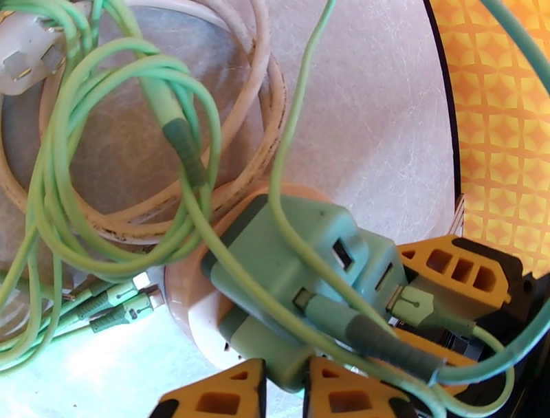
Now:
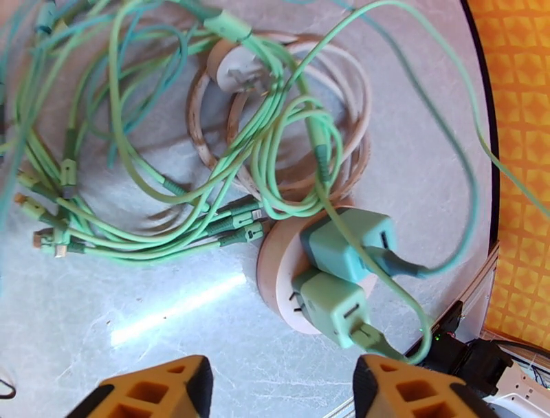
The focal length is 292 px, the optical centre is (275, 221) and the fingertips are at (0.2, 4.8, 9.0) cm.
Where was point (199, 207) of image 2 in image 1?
[35, 297]
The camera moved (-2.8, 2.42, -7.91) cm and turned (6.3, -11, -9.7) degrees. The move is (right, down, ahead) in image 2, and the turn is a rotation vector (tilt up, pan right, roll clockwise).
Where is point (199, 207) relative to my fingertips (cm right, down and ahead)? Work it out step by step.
Same point in image 1: (35, 297)
Lens distortion: too large to triangulate
Depth by eye ≈ 16.6 cm
Right of the camera = (x − centre x) × depth ÷ focal length = (199 − 275) × 16.6 ÷ 292 = -4.3 cm
Down from the camera = (y − centre y) × depth ÷ focal length = (207 − 221) × 16.6 ÷ 292 = -0.8 cm
Offset = (right, down, depth) − fingertips = (-4.3, -0.8, 16.6) − (0.2, 4.8, 9.0) = (-4.5, -5.6, 7.6) cm
Is that point where the fingertips would close? no
